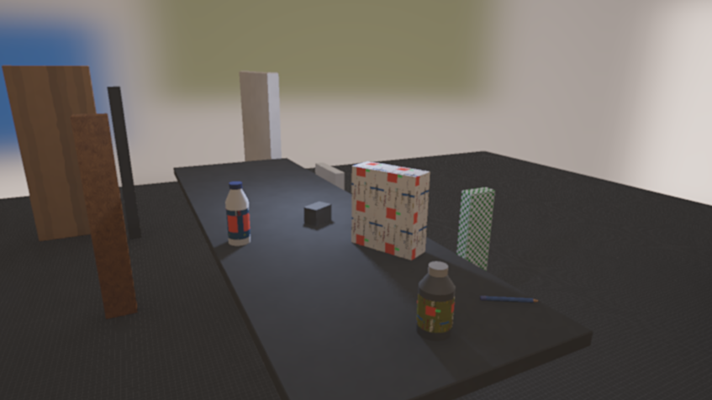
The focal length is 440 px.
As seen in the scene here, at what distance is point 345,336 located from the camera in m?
0.71

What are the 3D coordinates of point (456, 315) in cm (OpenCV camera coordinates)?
(17.6, 20.2, 77.4)

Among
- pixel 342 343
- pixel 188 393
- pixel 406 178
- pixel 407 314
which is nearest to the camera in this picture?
pixel 342 343

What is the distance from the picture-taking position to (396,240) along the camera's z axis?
3.291ft

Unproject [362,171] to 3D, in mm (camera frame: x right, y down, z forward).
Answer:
(16, -67, 1017)

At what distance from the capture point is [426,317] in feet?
2.28

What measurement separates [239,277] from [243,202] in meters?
0.21

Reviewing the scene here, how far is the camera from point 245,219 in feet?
3.45

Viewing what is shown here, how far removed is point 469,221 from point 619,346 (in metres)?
0.91

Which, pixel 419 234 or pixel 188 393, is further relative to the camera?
pixel 188 393

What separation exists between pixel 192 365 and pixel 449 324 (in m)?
1.59

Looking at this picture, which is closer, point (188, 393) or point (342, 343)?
point (342, 343)

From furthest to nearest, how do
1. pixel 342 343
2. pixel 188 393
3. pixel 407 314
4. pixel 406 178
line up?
pixel 188 393 > pixel 406 178 > pixel 407 314 > pixel 342 343

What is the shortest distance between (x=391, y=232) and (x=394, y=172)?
139mm

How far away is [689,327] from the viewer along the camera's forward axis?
2269mm

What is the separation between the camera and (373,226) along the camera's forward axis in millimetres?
1034

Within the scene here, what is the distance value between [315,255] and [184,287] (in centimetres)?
187.6

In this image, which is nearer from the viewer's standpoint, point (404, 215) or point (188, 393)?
point (404, 215)

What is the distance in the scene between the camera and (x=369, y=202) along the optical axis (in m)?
1.03

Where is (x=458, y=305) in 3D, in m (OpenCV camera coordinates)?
(0.187, 0.192, 0.806)

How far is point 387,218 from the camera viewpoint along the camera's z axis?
3.296 ft

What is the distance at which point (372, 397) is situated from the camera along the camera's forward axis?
0.58 meters

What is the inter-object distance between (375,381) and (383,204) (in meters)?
0.46
